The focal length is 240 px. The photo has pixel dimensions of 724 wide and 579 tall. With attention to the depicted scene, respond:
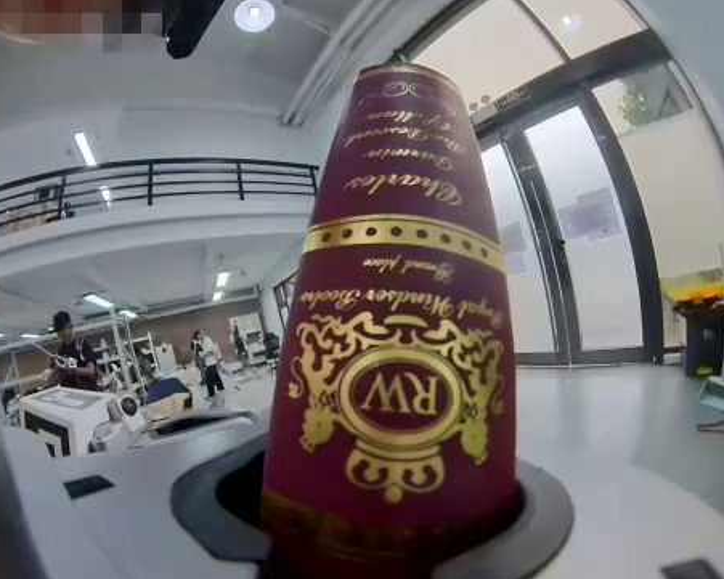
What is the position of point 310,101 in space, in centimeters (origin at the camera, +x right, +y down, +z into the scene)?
(-90.6, -328.0, 361.9)

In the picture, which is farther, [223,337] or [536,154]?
[223,337]

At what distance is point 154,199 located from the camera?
2.626 metres

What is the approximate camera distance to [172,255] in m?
3.445

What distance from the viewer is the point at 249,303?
25.657 ft

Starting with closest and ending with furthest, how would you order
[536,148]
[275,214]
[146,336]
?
[536,148], [275,214], [146,336]

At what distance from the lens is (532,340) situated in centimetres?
217.1

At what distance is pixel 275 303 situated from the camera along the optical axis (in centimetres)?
762.5

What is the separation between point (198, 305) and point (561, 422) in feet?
28.274

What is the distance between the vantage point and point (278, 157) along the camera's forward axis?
3.803 metres

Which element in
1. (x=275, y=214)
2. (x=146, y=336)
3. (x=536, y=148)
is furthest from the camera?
(x=146, y=336)

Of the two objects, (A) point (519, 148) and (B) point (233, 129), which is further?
(B) point (233, 129)

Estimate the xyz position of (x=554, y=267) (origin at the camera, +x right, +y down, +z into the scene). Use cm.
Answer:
(180.0, -22.8, 190.5)

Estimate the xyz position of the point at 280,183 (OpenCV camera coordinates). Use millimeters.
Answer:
(-1350, -1754, 3744)

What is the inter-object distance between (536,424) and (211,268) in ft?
17.562

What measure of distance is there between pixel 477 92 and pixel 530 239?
1.759m

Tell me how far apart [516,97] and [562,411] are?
2.811 meters

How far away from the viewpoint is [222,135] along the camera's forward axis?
130.42 inches

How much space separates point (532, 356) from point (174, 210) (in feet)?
14.529

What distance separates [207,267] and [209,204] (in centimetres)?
191.3

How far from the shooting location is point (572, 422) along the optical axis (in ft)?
3.820

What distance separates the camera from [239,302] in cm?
762.7
